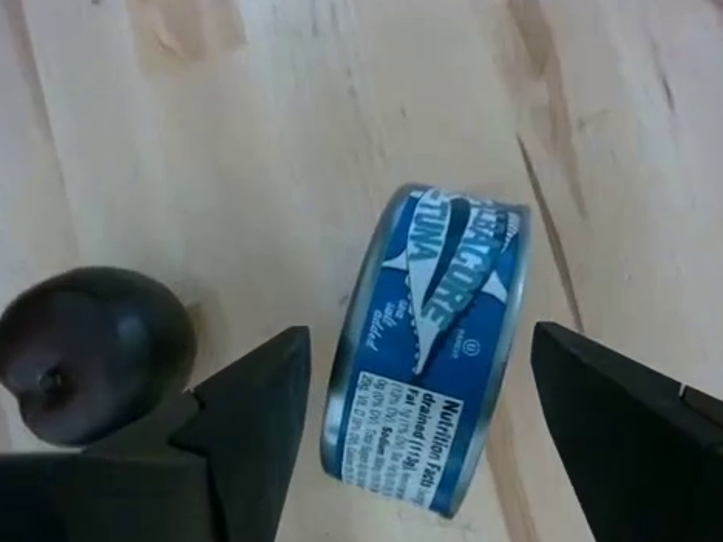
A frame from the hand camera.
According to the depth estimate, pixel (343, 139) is 190 mm from the camera.
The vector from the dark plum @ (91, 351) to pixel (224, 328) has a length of 51 mm.
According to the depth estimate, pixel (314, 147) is 192 mm from the camera.
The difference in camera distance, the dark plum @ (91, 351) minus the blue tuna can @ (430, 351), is 50 mm.
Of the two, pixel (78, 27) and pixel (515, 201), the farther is pixel (78, 27).
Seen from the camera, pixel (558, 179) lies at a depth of 178 mm.
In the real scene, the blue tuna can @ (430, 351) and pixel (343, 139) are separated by 113 mm, point to point.
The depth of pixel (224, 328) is 193 mm.
